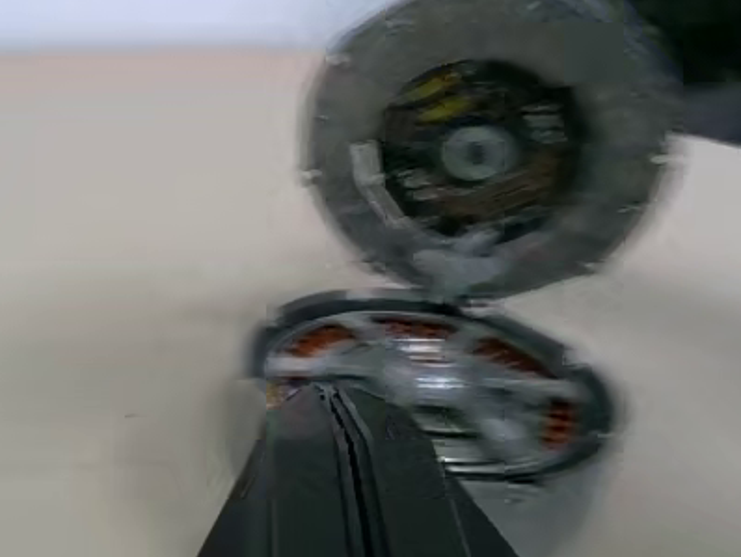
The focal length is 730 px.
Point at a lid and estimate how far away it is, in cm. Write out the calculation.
Pixel: (496, 112)
Opposite edges: (339, 230), (651, 43)
Size in the image = √((651 − 339)² + (230 − 43)²) = 364 px
Physical size ≈ 7.8 cm
Distance from the camera = focal length × physical size ÷ size in the image = 730 × 7.8 ÷ 364 = 15.6 cm
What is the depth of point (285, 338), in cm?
19.2
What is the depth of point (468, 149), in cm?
16.4
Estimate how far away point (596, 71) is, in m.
0.146
